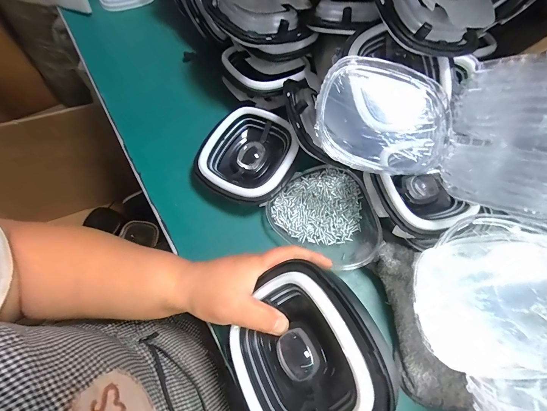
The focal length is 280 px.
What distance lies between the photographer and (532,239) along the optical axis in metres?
0.283

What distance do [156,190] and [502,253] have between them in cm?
89.7

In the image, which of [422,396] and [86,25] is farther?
[86,25]

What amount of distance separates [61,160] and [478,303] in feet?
3.668

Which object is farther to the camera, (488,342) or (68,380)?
(488,342)

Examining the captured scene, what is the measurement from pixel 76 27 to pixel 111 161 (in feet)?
1.603

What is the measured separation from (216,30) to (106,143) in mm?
626

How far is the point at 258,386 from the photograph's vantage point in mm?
249

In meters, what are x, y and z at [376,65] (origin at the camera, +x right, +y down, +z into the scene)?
(0.119, -0.162, 0.323)

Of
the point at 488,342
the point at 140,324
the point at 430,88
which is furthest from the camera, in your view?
the point at 140,324

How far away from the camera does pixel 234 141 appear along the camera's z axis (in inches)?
15.64

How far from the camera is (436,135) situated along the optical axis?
314 mm

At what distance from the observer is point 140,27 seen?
59.8cm

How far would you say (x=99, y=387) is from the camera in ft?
0.732

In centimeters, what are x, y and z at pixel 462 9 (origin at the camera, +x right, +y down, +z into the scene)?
(20.2, -21.0, 29.9)

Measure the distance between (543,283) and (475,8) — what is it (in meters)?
0.299

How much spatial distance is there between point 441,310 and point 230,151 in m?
0.322

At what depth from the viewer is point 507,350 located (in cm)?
27.7

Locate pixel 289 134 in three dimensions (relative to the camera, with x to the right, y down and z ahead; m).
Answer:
(0.021, -0.095, 0.372)

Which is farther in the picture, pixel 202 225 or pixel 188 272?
pixel 202 225

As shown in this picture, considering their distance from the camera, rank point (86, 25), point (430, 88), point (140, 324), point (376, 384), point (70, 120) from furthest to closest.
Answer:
point (70, 120), point (86, 25), point (140, 324), point (430, 88), point (376, 384)

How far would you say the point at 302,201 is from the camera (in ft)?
1.252

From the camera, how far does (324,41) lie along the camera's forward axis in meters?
0.434
